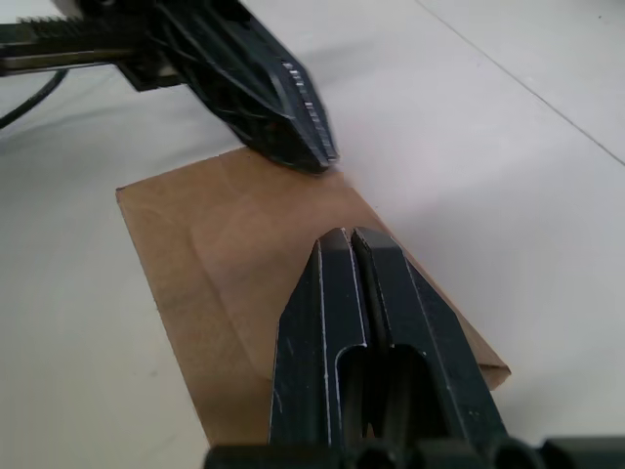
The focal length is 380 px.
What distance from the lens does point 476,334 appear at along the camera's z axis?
0.09m

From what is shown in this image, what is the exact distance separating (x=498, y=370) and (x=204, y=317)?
0.230ft

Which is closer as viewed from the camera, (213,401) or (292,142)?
(213,401)

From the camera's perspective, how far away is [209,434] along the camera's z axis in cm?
8.2

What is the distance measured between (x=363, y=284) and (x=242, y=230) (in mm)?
49

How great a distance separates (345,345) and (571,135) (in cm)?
24.5

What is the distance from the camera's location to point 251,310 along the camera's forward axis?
9.7cm

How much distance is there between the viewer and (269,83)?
0.371 ft

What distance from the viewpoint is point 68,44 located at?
0.383 ft

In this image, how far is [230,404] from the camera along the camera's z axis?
0.277 ft

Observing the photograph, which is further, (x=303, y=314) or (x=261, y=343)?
(x=261, y=343)

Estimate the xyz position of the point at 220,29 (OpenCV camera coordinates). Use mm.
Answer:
(-29, -61, 116)

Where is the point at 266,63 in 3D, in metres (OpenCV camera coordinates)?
(-0.014, -0.050, 0.114)

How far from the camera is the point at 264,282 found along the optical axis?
0.10 metres

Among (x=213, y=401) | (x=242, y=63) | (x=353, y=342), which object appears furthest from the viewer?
(x=242, y=63)

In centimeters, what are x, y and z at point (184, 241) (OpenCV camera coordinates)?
(-3.7, 0.3, 11.0)

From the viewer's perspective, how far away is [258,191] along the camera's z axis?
121 mm

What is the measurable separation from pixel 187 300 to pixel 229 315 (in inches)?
0.50

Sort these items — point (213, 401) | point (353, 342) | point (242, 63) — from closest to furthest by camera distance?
point (353, 342) < point (213, 401) < point (242, 63)

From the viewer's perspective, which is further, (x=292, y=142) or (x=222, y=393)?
(x=292, y=142)

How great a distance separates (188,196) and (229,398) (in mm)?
62

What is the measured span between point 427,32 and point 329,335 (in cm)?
31.1

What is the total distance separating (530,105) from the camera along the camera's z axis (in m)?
0.25
